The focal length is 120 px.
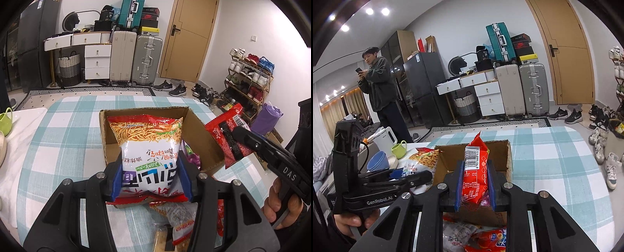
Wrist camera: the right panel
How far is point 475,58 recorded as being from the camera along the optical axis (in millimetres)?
2109

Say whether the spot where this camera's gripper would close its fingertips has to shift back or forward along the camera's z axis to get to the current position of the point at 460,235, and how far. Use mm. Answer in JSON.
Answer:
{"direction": "forward", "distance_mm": 33}

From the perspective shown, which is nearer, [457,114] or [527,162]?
[527,162]

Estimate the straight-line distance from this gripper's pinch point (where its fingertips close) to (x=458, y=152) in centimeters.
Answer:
18.0

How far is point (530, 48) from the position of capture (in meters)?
1.386

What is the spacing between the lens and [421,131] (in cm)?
271.9

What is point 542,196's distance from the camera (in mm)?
60

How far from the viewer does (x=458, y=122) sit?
8.128 ft

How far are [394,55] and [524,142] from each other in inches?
141.43

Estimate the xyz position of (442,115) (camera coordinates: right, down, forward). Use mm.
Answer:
(-672, -394, 2478)

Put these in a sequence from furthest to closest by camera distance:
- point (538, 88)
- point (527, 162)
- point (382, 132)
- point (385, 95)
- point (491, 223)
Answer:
point (538, 88)
point (385, 95)
point (382, 132)
point (527, 162)
point (491, 223)

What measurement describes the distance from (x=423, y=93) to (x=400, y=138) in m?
1.178

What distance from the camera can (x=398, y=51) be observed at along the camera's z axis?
203.5cm

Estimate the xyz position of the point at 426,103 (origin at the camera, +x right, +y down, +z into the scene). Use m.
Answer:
(-1.031, -0.669, 2.423)

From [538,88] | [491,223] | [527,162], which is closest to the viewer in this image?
[491,223]

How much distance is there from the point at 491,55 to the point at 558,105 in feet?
5.492

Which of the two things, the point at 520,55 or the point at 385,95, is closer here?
the point at 385,95

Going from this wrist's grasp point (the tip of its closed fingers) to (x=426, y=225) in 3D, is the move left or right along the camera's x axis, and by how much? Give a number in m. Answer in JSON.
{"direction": "left", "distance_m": 0.025}

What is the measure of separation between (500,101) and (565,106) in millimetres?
1442

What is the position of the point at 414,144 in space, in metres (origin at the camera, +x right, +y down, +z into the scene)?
(-0.546, 0.099, 1.000)

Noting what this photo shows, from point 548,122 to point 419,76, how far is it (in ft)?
8.444

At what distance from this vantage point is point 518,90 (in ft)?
5.360

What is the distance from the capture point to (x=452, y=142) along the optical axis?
60.1 centimetres

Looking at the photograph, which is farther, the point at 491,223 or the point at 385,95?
the point at 385,95

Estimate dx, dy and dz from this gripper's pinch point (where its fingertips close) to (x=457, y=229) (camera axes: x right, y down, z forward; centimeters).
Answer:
(-3.3, 14.8, 4.5)

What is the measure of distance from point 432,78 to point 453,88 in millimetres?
602

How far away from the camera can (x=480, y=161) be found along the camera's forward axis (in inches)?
4.23
